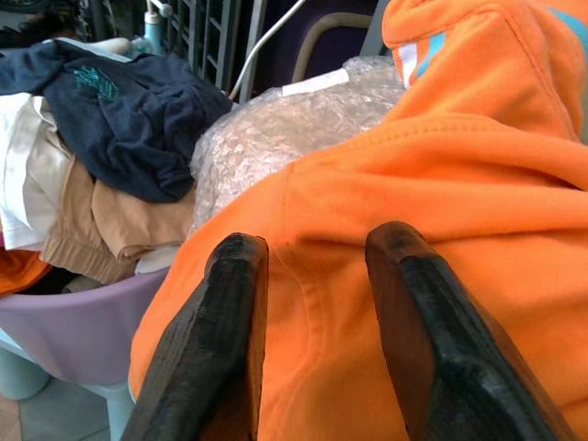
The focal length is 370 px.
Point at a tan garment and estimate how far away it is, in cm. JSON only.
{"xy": [105, 227], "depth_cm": 35.1}
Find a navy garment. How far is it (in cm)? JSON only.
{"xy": [131, 118], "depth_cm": 36.3}
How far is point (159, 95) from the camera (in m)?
0.39
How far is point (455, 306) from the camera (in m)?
0.06
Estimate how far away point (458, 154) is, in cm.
11.0
